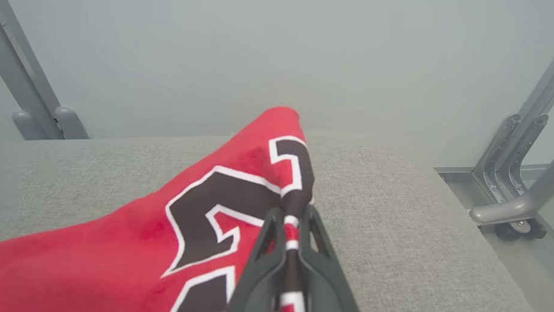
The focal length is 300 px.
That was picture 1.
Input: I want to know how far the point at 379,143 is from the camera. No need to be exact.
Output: ~35 cm
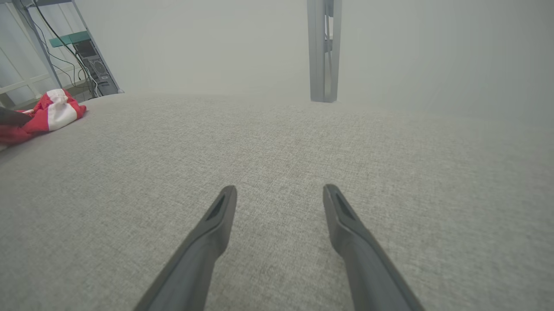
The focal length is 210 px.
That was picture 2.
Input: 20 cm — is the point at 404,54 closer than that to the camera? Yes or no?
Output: no
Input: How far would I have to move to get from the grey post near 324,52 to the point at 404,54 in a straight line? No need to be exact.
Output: ~17 cm
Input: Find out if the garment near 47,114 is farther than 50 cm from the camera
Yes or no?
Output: no
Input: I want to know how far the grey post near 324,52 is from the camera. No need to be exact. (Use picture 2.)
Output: ~51 cm
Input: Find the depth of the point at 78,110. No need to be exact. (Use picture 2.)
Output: ~31 cm
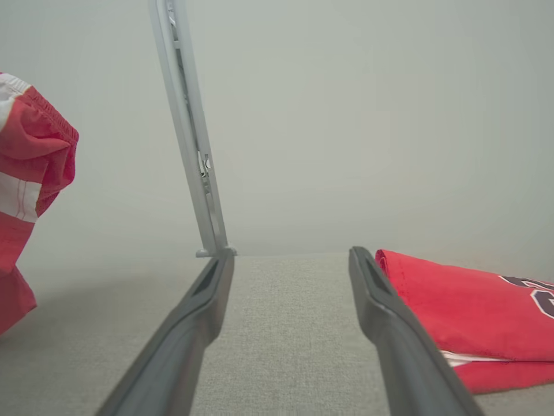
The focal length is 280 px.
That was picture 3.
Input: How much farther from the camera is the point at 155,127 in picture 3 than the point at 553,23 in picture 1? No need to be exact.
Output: 19 cm
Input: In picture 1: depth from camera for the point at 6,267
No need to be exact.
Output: ~15 cm
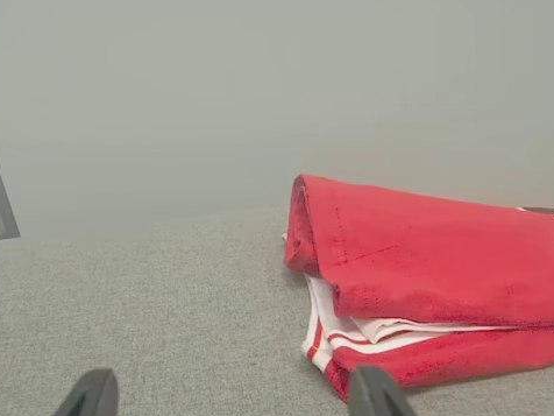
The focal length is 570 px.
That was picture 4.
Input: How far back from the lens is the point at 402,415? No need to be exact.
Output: ~9 cm
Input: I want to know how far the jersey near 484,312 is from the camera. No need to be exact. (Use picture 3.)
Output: ~25 cm
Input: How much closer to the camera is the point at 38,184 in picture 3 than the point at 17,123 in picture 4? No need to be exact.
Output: 46 cm
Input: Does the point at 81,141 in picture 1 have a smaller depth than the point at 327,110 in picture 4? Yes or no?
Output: yes
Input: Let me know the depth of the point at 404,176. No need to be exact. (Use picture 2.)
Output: ~13 cm
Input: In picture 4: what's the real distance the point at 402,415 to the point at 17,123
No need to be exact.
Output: ~74 cm
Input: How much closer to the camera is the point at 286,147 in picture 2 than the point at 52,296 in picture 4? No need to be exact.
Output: 17 cm
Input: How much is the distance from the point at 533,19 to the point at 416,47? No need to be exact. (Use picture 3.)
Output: ~23 cm
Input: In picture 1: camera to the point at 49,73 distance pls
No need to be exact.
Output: ~55 cm
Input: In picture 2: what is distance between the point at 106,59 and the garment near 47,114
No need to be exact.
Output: ~89 cm
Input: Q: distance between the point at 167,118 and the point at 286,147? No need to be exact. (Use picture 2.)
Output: ~17 cm
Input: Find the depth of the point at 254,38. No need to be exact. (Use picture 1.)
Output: ~53 cm
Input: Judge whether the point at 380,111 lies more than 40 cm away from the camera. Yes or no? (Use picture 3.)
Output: yes
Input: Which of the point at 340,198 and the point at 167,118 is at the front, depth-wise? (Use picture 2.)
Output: the point at 340,198
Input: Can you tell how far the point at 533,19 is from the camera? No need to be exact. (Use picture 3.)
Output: ~55 cm
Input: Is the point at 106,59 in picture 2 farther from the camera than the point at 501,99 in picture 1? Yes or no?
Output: yes
